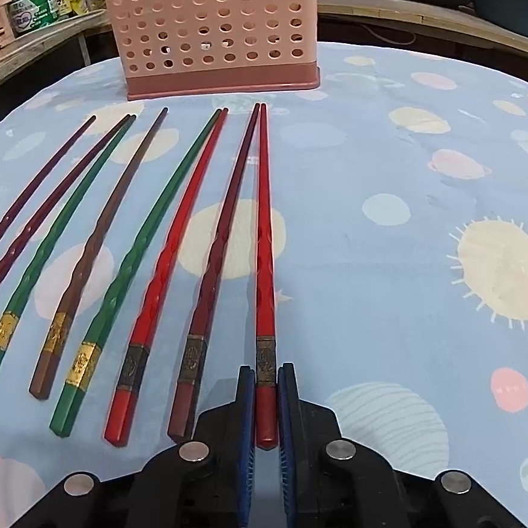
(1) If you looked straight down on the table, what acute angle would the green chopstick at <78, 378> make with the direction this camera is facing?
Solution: approximately 26°
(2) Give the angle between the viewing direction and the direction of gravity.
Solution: approximately 42°
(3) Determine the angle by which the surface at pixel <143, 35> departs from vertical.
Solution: approximately 1°
